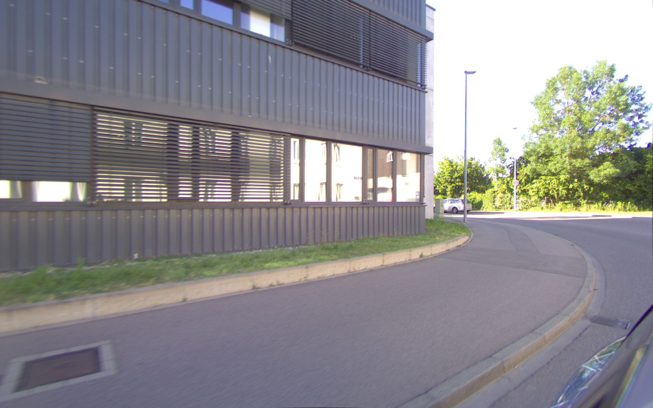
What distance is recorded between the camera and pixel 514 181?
35.5 m

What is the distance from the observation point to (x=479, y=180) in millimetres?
41942

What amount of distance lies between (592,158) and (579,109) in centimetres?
458

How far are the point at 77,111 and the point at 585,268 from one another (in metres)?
10.0

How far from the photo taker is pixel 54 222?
526cm

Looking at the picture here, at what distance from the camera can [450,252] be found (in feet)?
29.0

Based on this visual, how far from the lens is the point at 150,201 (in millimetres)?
6129

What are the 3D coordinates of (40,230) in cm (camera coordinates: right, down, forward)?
(-429, 44, 515)

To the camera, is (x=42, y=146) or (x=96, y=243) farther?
(x=96, y=243)

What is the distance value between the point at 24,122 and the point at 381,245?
6634 mm

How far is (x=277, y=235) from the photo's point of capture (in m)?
7.62

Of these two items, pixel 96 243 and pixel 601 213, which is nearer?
pixel 96 243

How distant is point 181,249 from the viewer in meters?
6.39

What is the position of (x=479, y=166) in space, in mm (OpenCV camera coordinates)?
(18878, -3955, 40589)

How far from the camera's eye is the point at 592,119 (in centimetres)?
3053

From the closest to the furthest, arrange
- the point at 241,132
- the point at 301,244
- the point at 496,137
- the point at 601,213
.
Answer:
the point at 241,132, the point at 301,244, the point at 601,213, the point at 496,137

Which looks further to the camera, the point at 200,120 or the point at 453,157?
the point at 453,157

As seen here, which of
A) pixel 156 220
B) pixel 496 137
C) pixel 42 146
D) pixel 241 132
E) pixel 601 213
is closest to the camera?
pixel 42 146

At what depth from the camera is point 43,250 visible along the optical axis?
5182mm

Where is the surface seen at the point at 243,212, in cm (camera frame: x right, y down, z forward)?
(-167, 25, 714)

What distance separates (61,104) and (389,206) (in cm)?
773

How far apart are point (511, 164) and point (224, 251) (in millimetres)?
37901

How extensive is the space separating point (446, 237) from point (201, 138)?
708 cm
